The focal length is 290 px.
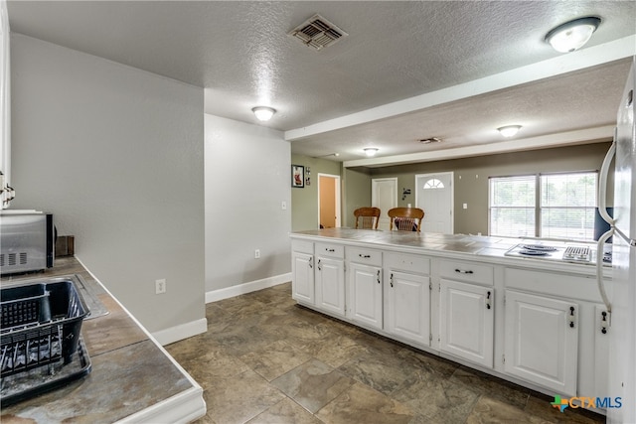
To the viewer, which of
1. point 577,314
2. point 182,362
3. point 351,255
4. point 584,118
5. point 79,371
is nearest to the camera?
point 79,371

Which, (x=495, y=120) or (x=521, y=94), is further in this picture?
(x=495, y=120)

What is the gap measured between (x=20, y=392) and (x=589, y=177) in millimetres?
6987

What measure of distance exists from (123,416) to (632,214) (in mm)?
1422

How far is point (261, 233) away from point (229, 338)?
1.74m

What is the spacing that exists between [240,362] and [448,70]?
2935 mm

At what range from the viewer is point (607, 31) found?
1.86m

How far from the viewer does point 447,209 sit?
6.68m

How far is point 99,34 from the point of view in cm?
191

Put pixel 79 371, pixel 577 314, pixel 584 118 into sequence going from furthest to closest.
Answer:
pixel 584 118, pixel 577 314, pixel 79 371

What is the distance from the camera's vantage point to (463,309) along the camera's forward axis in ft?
6.95

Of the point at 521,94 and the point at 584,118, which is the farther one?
the point at 584,118

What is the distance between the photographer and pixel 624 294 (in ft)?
3.26

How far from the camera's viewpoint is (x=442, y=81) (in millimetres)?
2648

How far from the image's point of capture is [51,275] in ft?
4.97

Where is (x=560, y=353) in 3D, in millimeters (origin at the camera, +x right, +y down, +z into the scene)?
(1471, 854, 1740)

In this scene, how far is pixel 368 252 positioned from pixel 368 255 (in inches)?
1.1

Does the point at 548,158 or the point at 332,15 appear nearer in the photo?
the point at 332,15

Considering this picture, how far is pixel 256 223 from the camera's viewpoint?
4.14m

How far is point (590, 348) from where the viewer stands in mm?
1653

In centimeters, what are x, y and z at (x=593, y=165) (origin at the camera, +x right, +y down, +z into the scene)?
(472, -80, 491)

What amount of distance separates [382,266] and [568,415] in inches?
57.7

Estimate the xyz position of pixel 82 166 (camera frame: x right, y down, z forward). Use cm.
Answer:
(-175, -34, 214)
